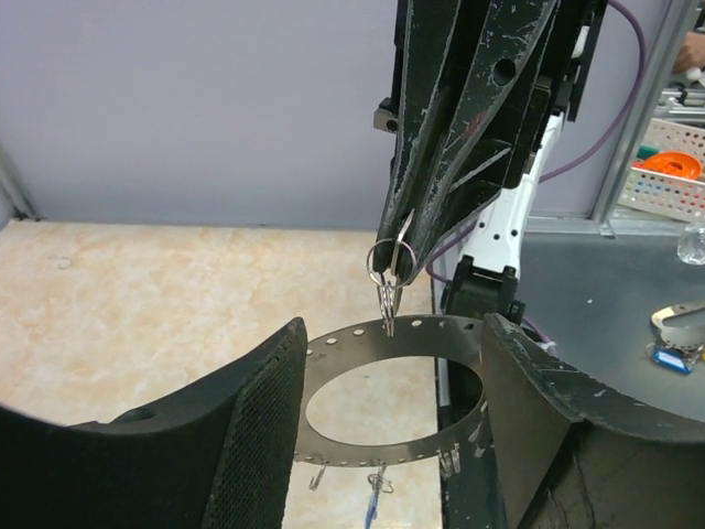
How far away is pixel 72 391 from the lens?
592 millimetres

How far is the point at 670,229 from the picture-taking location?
76.2 centimetres

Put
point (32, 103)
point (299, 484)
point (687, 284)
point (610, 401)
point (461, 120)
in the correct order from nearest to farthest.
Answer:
point (610, 401) < point (461, 120) < point (299, 484) < point (687, 284) < point (32, 103)

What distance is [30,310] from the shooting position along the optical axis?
696 mm

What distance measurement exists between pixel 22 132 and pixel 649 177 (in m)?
1.038

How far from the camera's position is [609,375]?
56.6 centimetres

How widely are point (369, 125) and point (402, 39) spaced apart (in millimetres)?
571

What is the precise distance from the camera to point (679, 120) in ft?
3.476

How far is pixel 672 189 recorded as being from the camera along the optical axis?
29.75 inches

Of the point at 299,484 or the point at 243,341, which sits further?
the point at 243,341

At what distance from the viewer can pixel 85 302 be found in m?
0.701

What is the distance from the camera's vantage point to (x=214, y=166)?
813mm

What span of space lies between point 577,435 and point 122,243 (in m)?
0.835

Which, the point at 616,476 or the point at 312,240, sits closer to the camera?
the point at 616,476

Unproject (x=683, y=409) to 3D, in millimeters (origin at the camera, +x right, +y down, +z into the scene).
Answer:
(391, 172, 523)

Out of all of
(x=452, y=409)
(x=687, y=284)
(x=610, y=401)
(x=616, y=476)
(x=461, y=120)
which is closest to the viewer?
(x=616, y=476)

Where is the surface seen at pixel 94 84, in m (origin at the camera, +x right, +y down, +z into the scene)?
(-0.381, -0.267, 0.739)

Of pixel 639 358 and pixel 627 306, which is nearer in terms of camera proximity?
pixel 639 358

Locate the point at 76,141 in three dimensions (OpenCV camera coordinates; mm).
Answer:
(-443, -199, 808)

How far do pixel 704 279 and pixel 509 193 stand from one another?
42.4 centimetres

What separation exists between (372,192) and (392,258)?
66.3 centimetres

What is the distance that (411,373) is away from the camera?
587mm

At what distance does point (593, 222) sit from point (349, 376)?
508mm
